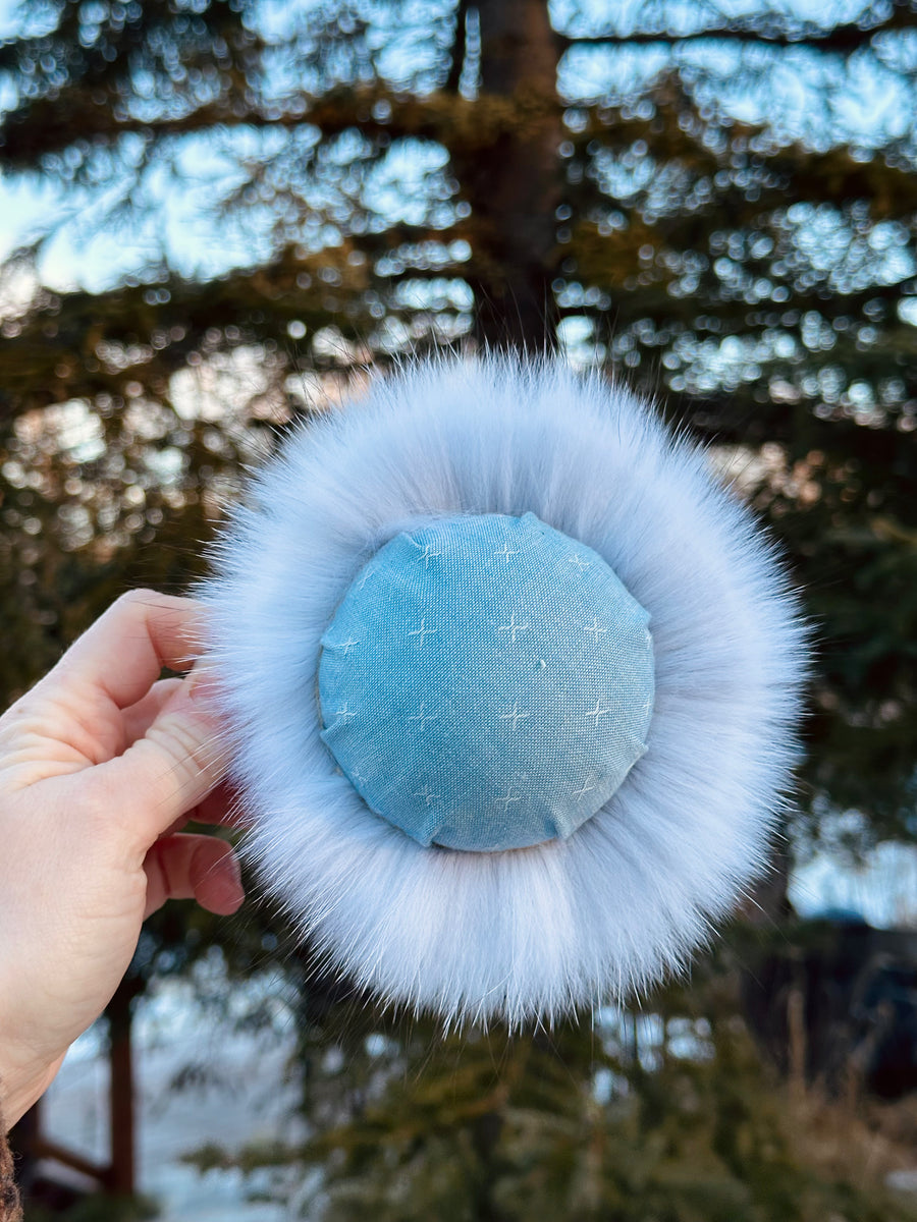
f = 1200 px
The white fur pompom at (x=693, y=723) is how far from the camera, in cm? 28.5 centimetres
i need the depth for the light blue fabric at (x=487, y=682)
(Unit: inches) 10.0 inches
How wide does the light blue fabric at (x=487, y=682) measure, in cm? 7.3 centimetres
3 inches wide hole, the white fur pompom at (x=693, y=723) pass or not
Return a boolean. False
